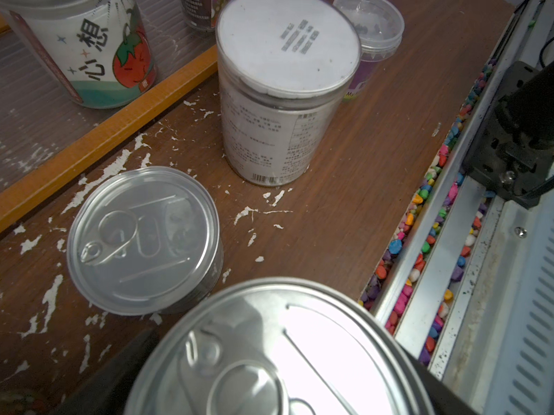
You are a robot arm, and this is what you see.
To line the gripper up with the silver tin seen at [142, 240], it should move 6 centimetres to the left and 2 centimetres up.
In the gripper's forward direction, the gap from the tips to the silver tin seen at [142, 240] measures 4 centimetres.
